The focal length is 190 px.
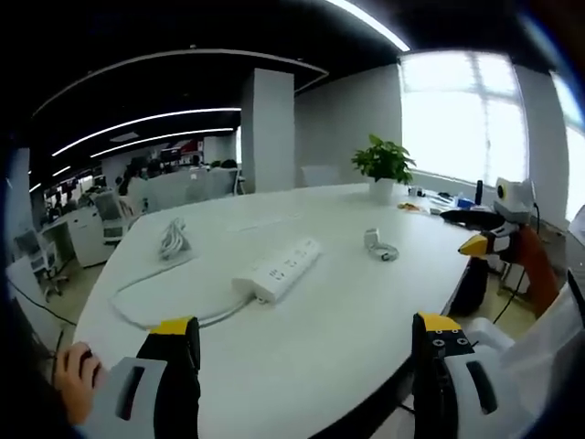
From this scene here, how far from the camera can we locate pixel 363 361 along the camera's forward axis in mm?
183

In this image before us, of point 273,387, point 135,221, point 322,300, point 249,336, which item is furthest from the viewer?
point 135,221

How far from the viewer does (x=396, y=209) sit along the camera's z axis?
832 mm

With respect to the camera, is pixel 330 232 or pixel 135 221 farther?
pixel 135 221

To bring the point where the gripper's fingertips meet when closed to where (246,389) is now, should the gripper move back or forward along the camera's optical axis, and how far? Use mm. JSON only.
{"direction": "forward", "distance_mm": 24}

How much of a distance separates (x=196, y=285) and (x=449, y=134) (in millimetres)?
2722

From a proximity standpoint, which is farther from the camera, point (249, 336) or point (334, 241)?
point (334, 241)

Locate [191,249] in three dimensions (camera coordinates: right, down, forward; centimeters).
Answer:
(-28.3, 5.6, 44.5)

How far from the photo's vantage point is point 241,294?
0.304 m

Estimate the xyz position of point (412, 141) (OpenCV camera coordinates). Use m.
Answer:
(1.495, -1.150, 2.076)

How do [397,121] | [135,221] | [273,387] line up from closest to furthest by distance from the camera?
[273,387]
[135,221]
[397,121]

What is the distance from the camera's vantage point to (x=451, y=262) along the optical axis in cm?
38.2

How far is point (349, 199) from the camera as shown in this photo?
3.261 ft

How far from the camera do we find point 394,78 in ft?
6.091

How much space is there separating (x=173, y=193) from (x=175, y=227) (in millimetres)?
862

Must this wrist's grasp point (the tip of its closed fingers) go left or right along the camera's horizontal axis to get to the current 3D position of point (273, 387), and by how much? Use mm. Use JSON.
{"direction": "left", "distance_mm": 26}

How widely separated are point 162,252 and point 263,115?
120.46 inches

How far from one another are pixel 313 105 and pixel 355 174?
1.616 meters

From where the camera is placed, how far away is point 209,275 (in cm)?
34.7

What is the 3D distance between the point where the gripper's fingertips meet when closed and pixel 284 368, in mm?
126

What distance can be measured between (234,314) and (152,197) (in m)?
1.257

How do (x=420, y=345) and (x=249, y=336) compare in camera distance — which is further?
(x=249, y=336)

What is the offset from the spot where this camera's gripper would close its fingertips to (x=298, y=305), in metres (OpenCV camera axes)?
(0.000, 0.071, 0.161)

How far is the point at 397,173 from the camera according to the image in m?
0.919

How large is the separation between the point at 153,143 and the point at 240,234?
224.07 inches

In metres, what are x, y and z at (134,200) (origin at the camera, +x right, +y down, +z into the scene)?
(-1.226, -0.200, 1.032)

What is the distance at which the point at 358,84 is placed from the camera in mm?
2310
